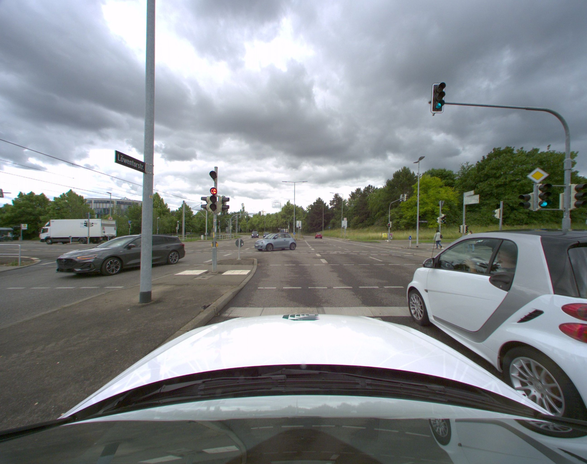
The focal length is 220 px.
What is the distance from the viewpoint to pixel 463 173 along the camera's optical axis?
52.3 m

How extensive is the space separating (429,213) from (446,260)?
4920 cm

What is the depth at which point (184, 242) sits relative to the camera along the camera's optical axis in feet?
37.2

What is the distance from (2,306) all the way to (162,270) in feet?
14.3

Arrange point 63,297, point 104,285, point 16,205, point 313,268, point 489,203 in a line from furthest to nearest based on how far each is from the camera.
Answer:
point 16,205
point 489,203
point 313,268
point 104,285
point 63,297

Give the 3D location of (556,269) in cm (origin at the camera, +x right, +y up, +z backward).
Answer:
(200, -30, -170)

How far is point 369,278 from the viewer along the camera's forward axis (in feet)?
23.1

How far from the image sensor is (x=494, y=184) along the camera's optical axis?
1726 inches

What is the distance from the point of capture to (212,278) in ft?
23.6

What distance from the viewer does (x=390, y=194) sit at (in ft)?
177

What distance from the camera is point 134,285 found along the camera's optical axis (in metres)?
6.29

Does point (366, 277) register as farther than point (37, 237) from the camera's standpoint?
No

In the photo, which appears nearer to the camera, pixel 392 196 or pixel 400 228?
pixel 400 228

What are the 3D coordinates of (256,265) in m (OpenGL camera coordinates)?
(-1.88, -1.56, -10.09)

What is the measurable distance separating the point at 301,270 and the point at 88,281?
703 cm

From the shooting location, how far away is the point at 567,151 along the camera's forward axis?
26.2 feet

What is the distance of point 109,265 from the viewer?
796cm

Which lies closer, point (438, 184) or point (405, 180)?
point (438, 184)

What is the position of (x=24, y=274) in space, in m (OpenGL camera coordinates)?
(-10.46, -1.64, -8.41)

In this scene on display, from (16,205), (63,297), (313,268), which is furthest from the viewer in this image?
(16,205)

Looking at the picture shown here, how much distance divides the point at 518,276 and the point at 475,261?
806 millimetres

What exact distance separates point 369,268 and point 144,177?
789 centimetres

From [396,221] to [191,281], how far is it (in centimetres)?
4872
